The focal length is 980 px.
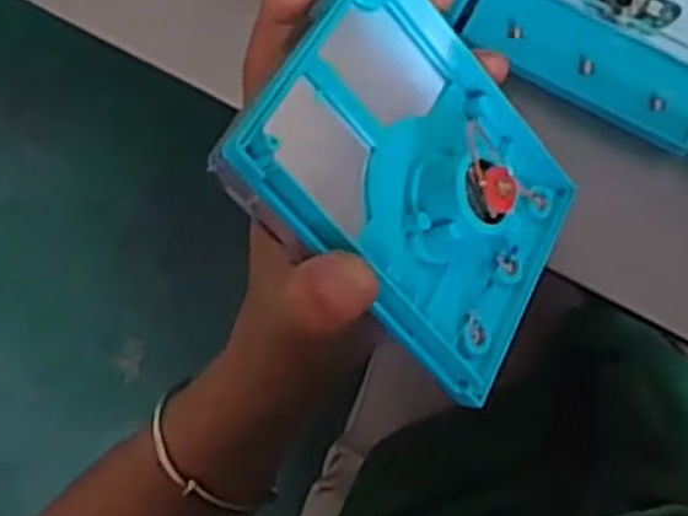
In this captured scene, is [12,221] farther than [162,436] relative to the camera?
Yes

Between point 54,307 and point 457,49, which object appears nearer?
point 457,49

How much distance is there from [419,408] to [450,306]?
1.116ft

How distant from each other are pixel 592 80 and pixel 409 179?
0.116 metres

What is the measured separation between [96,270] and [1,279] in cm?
11.7

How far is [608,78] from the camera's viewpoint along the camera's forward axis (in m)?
0.385

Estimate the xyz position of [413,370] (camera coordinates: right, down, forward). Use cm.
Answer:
(4.6, 7.4, 65.0)

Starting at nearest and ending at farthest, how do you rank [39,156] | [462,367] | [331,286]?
[331,286] < [462,367] < [39,156]

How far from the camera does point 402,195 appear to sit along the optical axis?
1.010ft

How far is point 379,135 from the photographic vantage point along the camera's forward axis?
1.015 feet

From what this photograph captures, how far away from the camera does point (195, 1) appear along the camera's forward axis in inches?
16.43

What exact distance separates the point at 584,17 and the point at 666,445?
1.389ft

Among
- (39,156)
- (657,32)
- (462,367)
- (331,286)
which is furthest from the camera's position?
(39,156)

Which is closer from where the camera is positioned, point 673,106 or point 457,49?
point 457,49

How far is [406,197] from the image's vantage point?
1.010 ft

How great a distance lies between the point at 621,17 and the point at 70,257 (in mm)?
961

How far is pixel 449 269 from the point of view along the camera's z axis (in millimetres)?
313

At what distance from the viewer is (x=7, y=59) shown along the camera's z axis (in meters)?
1.191

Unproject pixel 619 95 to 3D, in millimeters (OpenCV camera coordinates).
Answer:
(107, -63, 385)

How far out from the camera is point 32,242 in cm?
120.8

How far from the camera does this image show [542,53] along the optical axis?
0.388 m

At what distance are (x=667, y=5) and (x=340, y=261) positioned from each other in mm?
193

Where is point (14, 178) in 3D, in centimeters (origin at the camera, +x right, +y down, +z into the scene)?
(-41.5, -10.0, 120.8)
